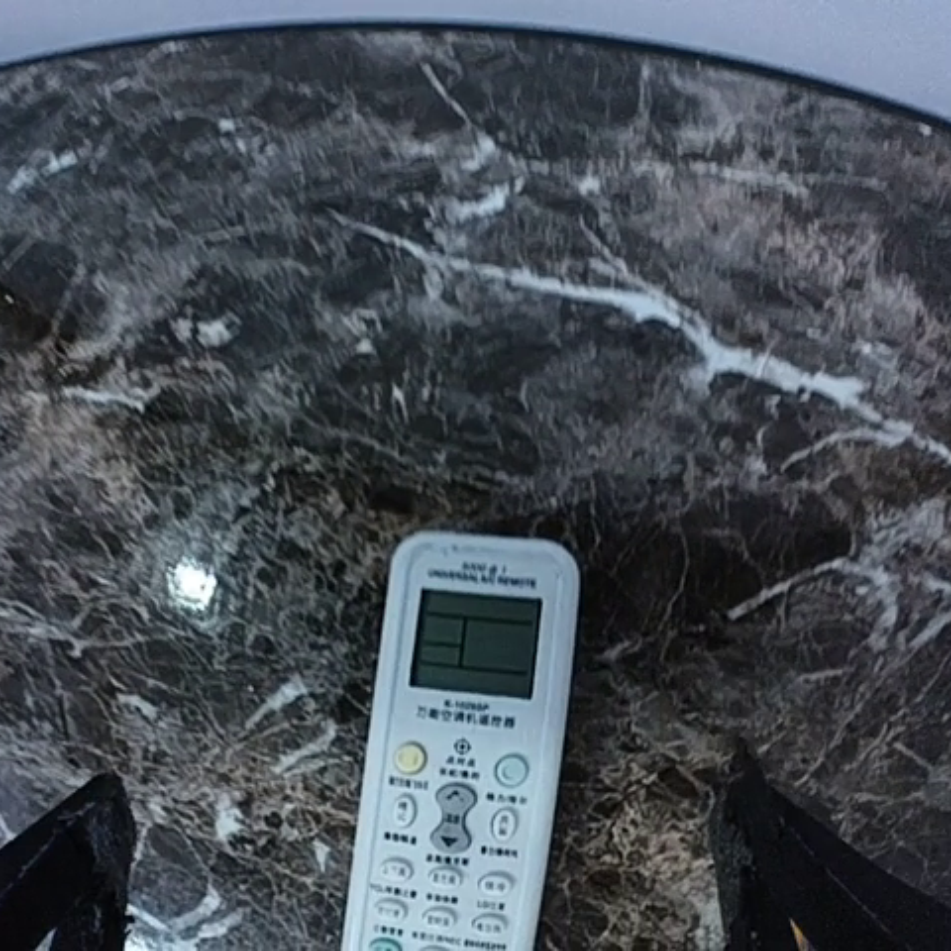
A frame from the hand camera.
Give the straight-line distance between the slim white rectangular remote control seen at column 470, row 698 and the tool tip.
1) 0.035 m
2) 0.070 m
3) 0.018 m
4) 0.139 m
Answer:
2
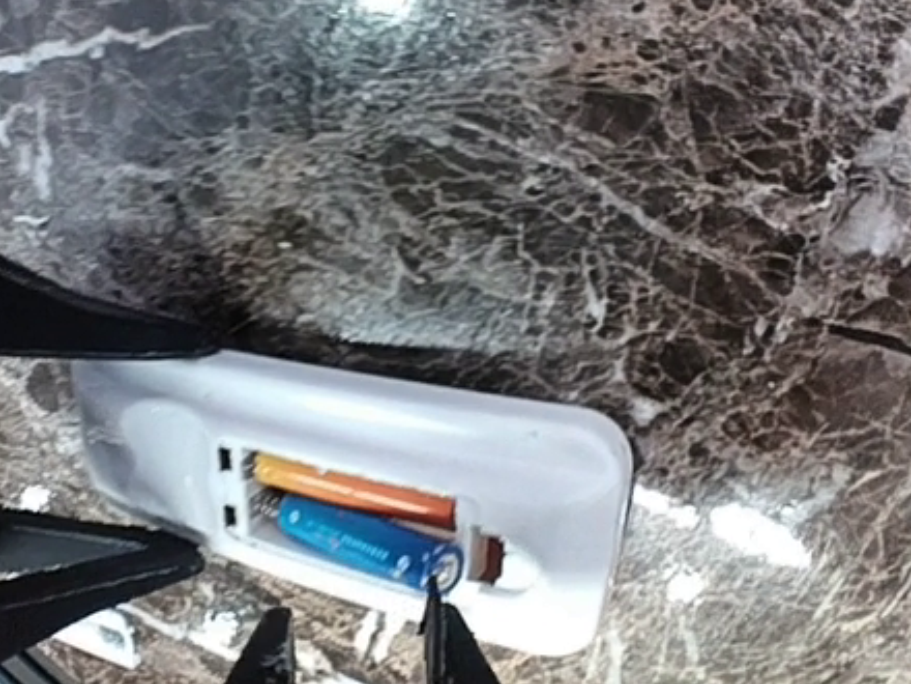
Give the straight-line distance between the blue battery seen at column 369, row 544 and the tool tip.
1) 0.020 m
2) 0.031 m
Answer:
2
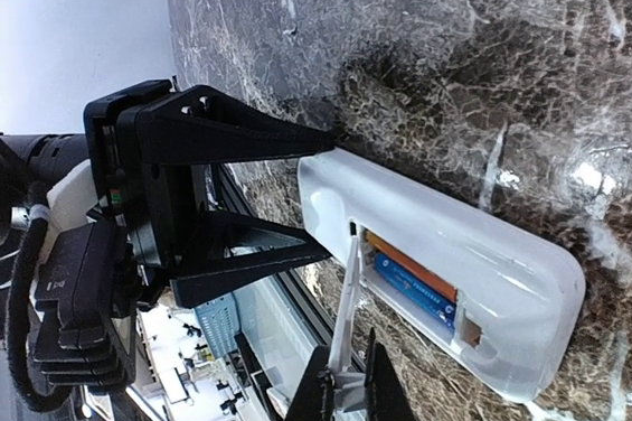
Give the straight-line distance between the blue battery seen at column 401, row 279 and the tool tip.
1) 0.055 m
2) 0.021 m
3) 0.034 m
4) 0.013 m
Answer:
3
